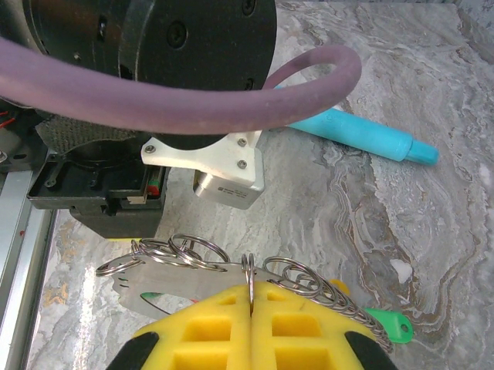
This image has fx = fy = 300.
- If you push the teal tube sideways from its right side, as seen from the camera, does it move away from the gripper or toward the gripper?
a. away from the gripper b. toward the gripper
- b. toward the gripper
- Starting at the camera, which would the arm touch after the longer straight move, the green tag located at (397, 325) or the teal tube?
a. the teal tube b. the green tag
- a. the teal tube
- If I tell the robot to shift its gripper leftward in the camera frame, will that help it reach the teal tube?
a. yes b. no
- b. no
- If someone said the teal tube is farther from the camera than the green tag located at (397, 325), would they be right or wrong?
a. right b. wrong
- a. right
